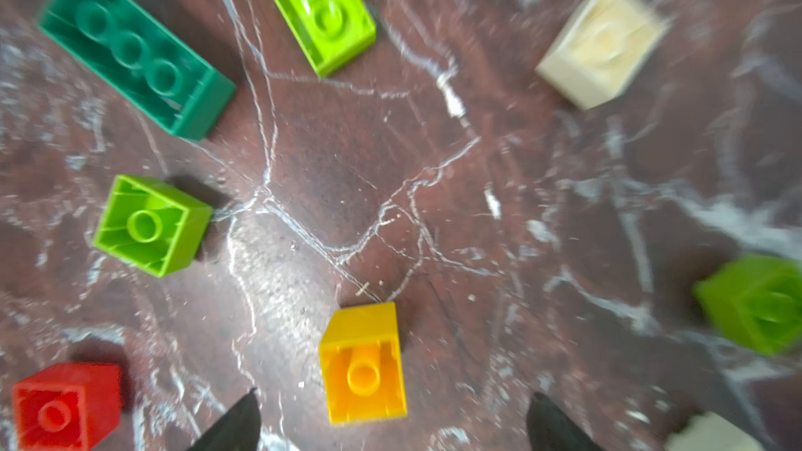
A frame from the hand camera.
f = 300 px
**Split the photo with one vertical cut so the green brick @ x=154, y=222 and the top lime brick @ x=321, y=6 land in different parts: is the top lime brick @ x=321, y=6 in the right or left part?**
Right

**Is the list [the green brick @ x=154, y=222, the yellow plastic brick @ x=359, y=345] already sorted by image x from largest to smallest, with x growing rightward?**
No

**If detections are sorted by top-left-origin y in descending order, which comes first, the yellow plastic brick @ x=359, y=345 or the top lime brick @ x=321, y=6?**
The yellow plastic brick

